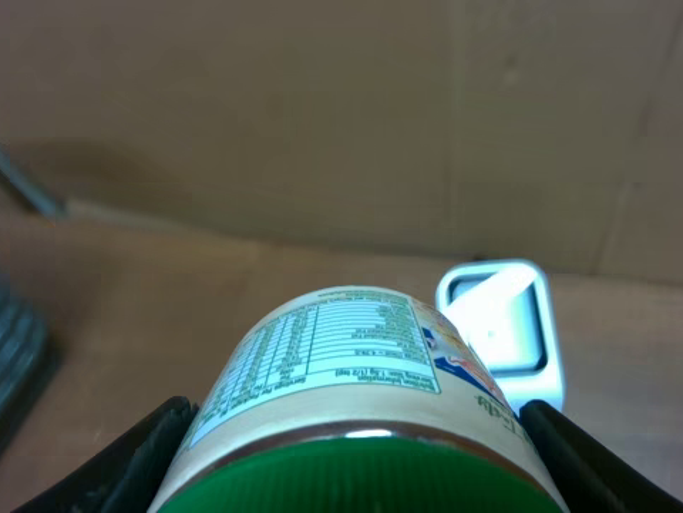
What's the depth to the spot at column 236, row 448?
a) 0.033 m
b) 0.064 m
b
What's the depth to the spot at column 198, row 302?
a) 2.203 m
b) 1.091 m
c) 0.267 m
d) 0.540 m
d
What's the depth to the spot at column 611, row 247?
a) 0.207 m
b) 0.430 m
b
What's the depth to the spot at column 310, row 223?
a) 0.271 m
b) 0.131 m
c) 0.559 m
c
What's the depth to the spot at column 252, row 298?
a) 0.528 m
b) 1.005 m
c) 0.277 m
a
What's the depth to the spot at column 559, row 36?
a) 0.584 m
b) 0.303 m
b
